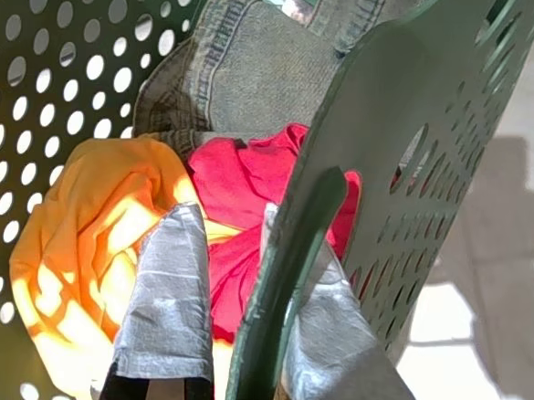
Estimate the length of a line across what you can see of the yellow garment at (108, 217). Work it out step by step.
Real span ≈ 14.4 cm
Edges: (41, 356), (149, 136)
Apparent span = √((149 − 41)² + (356 − 136)²) = 245 px
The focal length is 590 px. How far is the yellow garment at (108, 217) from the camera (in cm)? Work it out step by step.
Distance = focal length × real span ÷ apparent span = 590 × 14.4 ÷ 245 = 34.7 cm
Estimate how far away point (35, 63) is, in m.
0.278
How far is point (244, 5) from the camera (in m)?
0.402
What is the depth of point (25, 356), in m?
0.315
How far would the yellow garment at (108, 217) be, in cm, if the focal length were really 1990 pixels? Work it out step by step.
Distance = focal length × real span ÷ apparent span = 1990 × 14.4 ÷ 245 = 117.0 cm
